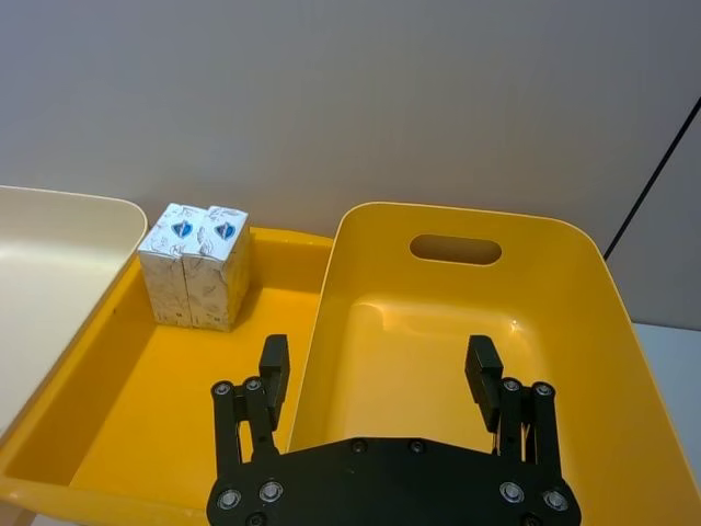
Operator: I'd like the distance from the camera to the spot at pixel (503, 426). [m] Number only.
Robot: 0.135
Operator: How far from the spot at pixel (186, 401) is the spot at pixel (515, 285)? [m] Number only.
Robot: 0.308
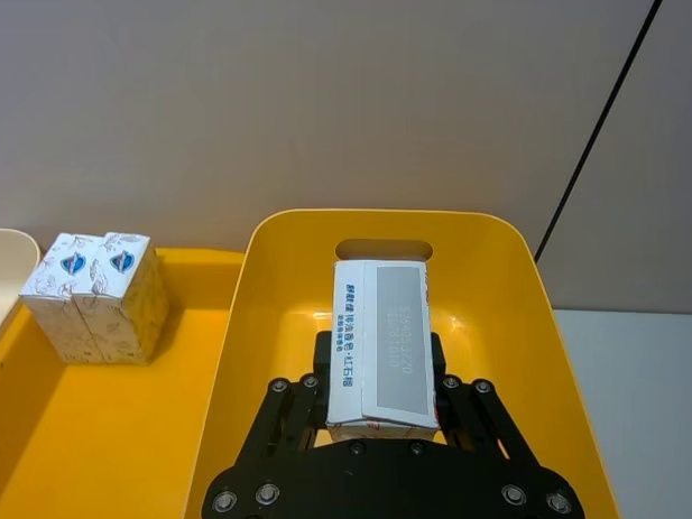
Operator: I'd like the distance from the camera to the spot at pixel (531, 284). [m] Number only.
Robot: 0.305
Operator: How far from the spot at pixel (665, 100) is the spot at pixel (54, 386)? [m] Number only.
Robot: 0.488
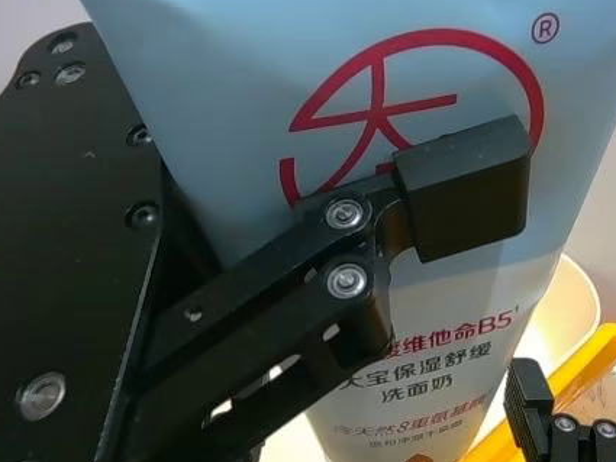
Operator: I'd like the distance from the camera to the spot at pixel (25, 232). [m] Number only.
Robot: 0.083
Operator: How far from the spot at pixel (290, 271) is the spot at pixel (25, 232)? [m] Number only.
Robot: 0.039
